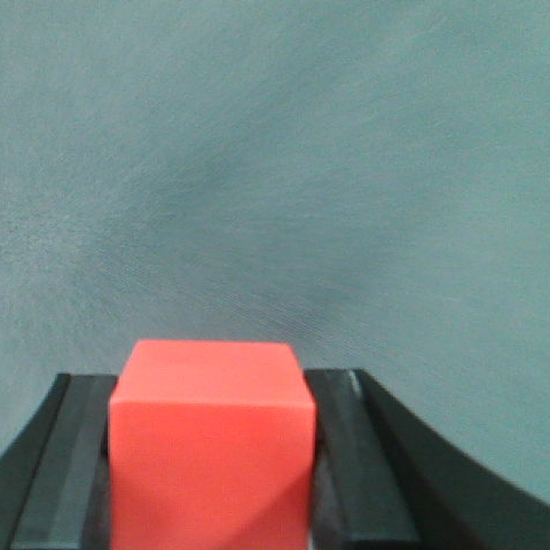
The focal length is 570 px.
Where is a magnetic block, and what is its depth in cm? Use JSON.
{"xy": [212, 418], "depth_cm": 9.3}
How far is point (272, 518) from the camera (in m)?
0.097
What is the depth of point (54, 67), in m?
0.325
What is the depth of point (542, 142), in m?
0.302
